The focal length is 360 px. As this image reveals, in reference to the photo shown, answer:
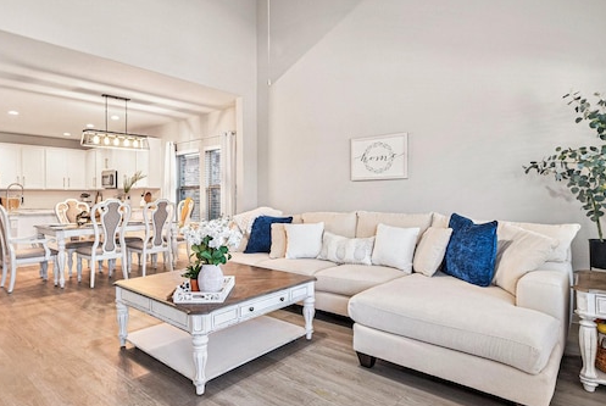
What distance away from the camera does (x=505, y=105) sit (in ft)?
11.6

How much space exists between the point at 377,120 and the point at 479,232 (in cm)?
188

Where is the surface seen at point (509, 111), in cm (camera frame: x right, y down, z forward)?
(192, -86, 352)

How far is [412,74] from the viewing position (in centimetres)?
405

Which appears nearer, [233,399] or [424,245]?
[233,399]

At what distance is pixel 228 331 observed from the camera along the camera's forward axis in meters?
2.84

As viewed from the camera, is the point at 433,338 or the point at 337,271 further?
the point at 337,271

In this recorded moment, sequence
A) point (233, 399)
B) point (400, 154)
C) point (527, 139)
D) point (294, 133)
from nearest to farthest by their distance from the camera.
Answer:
point (233, 399) < point (527, 139) < point (400, 154) < point (294, 133)

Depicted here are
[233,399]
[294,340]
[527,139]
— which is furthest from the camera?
[527,139]

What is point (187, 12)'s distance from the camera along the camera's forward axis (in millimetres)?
4403

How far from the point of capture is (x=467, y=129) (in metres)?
3.74

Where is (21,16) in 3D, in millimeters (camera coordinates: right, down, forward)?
(-2524, -1670, 2996)

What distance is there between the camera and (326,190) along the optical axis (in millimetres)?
4767

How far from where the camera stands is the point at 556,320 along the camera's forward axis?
7.14 ft

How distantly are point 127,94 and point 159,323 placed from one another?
3.56m

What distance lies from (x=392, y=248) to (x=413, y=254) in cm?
20

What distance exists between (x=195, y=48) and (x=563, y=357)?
4813 mm

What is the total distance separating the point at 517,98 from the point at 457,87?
1.81 feet

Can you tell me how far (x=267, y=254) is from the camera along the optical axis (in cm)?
416

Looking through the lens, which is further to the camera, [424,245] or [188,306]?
[424,245]

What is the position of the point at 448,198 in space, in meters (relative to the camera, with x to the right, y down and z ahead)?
(1.49, -0.06, 3.87)

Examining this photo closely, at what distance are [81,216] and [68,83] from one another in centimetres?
184

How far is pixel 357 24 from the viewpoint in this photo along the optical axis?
4418 millimetres
